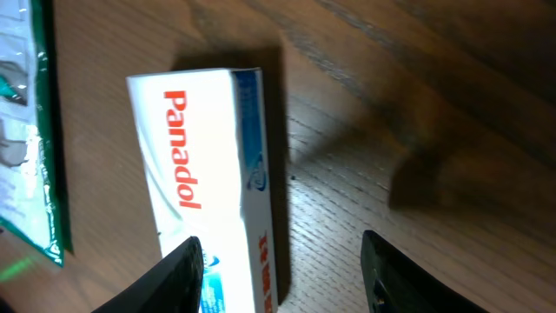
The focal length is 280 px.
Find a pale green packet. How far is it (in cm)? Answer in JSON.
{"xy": [29, 207], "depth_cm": 19.6}
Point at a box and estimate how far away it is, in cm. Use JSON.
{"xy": [197, 107], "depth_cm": 10.1}
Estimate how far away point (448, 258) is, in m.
0.10
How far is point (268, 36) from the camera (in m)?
0.11
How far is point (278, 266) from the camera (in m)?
0.14
